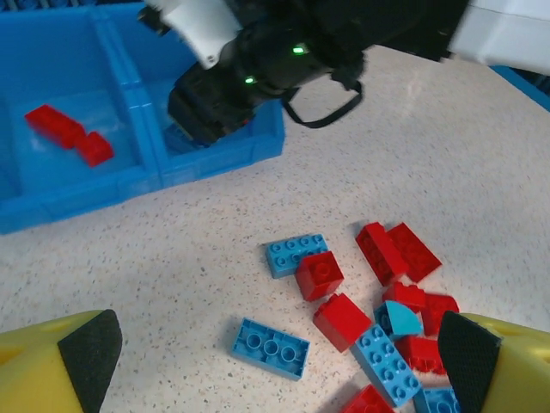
Pick the blue bin at pixel (88,62) as your reference: is the blue lego at pixel (278,352) to the left or to the right in the frame?
A) right
B) left
Answer: A) right
Judging by the image, which way, down or up, should the blue bin at pixel (88,62) go to reach the blue lego at pixel (278,352)?
A) down
B) up
Answer: A) down
The blue bin at pixel (88,62) is where the blue lego at pixel (278,352) needs to go. Does it have to move closer to the camera or farther from the camera?
A) closer
B) farther
Answer: B) farther
With the light blue brick at pixel (285,254) as the goal, is the required motion of the blue bin at pixel (88,62) to the left or to the right in the image?
A) right
B) left
Answer: A) right
